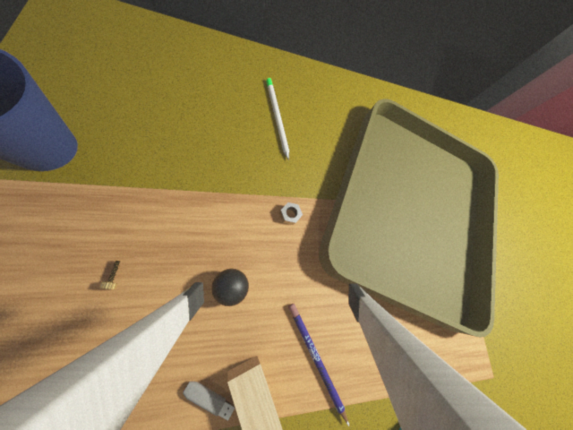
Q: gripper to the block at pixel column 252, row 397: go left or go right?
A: left
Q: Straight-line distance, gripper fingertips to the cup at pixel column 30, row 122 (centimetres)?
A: 26.2
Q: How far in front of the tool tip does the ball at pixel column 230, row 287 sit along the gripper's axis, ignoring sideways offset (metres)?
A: 0.087
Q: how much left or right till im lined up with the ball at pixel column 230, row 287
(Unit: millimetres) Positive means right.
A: -53
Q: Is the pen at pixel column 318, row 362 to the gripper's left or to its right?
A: right
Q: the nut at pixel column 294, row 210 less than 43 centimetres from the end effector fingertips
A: Yes
